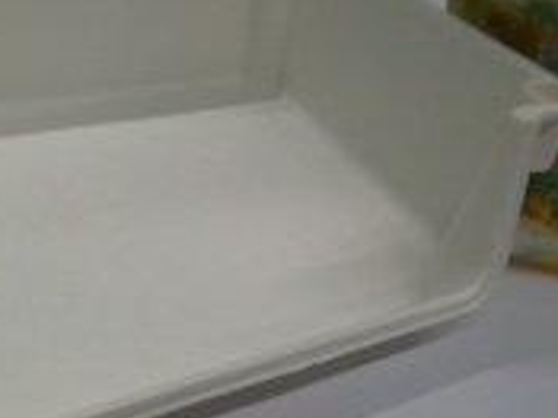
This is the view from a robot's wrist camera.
3D dist pixel 154,141 to pixel 438,81: 0.134 m
Euclidean pixel 212,74–pixel 106,311: 0.168 m
pixel 154,141 distance from lens: 0.329 m
depth reading for pixel 438,81: 0.271 m
pixel 106,311 vs pixel 212,74 farther: pixel 212,74
